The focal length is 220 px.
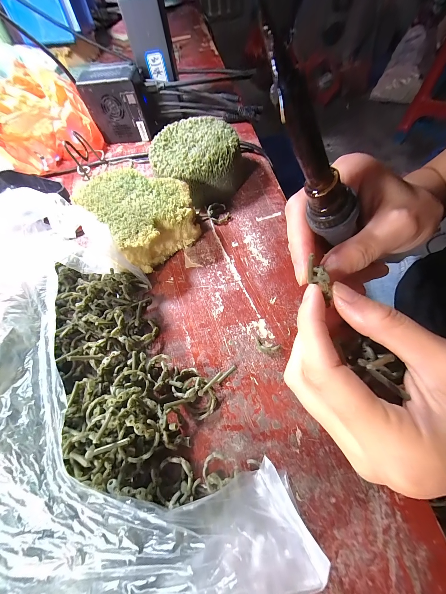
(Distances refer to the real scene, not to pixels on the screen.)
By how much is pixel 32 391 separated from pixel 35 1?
2.210ft

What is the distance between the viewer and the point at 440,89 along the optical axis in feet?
3.818

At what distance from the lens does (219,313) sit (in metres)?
0.198

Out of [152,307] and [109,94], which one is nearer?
[152,307]

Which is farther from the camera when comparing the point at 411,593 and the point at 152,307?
the point at 152,307

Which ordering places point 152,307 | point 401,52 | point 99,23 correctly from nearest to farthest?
point 152,307 → point 99,23 → point 401,52

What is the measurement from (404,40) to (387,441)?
99.49 inches

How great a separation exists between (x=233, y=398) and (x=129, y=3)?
1.472 ft

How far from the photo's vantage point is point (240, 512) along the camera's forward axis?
107 millimetres

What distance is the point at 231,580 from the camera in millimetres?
84

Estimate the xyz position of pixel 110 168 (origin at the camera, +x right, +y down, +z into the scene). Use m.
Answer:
(-0.160, -0.182, 0.314)

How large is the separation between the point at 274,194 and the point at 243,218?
0.052 meters

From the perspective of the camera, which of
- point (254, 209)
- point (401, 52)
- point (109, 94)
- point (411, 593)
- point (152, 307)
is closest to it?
point (411, 593)

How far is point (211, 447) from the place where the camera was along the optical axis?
15.1cm

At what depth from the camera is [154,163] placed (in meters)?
0.246

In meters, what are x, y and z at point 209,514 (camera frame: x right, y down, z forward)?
(-0.006, 0.102, 0.104)

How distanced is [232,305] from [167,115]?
0.341 m

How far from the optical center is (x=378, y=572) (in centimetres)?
11.8

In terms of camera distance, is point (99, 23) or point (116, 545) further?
point (99, 23)

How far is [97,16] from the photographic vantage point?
0.564 m

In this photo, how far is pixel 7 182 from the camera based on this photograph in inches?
11.41

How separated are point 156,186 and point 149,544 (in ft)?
0.811

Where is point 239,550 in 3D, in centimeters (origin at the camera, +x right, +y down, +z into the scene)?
(0.7, 10.5, 9.2)
